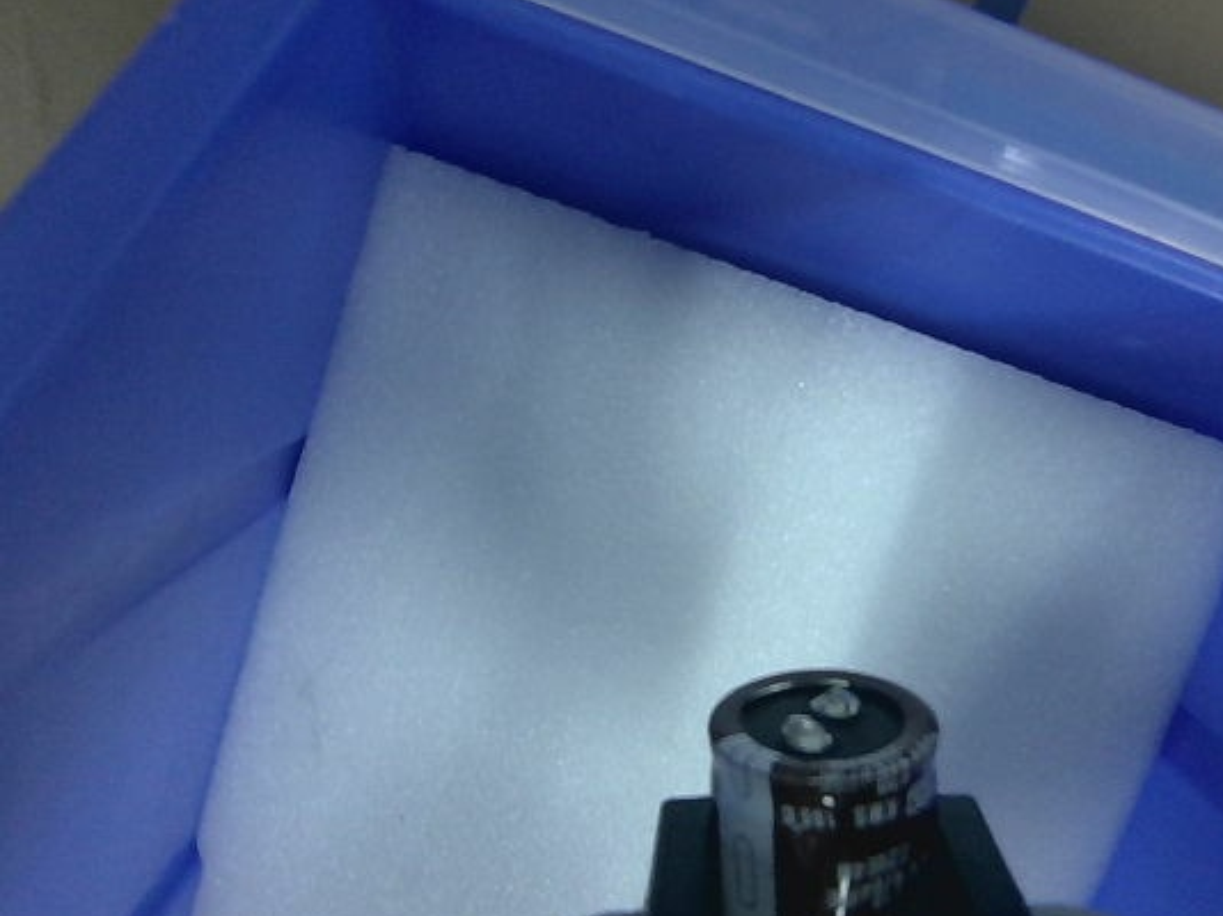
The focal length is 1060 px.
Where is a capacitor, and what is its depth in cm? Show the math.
Location: (821, 752)
Endpoints: (720, 846), (933, 846)
Size in pixels = 933 − 720 = 213 px
Real size ≈ 2.6 cm
Depth = focal length × real size / size in pixels = 1060 × 2.6 / 213 = 12.9 cm
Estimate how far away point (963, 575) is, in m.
0.218
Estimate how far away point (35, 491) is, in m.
0.114
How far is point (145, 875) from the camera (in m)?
0.192
